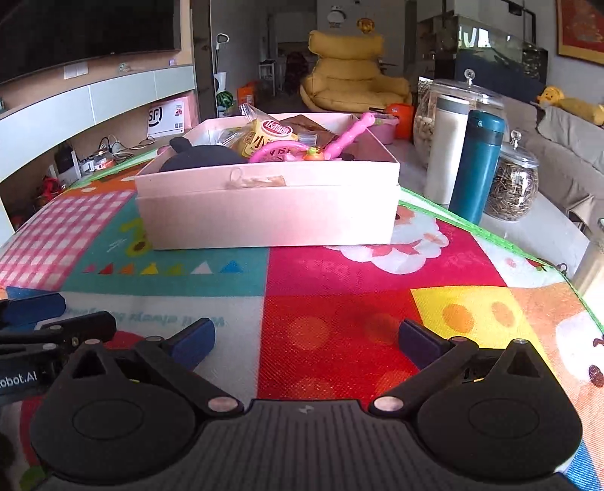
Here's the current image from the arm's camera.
The depth of the white bottle located at (447, 151) exceeds that of the black toy located at (200, 159) by 27.5 cm.
The z-distance from the camera to pixel (163, 233) is 20.5 cm.
The depth of the white table located at (544, 227) is 47.6 cm.
In camera coordinates, the pink box located at (268, 215) has a depth of 20.0 cm.
A straight line from pixel (306, 181) to the white table located at (544, 227) would be 62.0 cm long.
